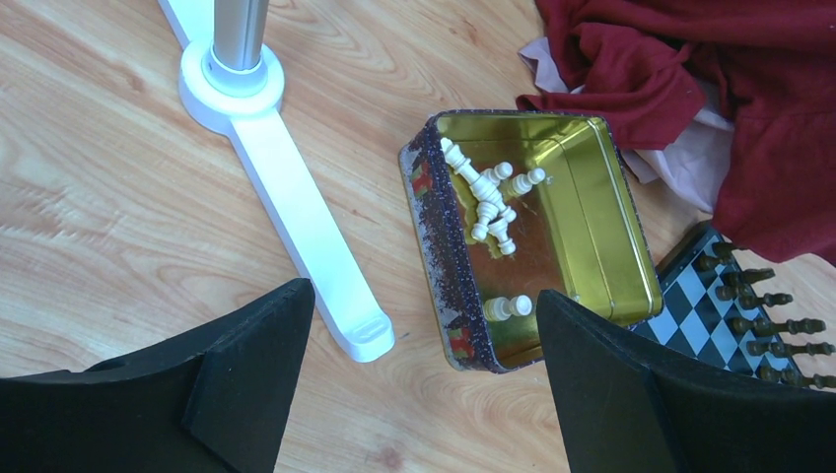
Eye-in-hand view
For alignment with the gold tin located at [582, 255], what lateral step should the arm take?
=> Right by 133 millimeters.
Tool tip moves 330 millimeters along its heading. Still short of the gold tin located at [582, 255] afterwards? Yes or no?
=> No.
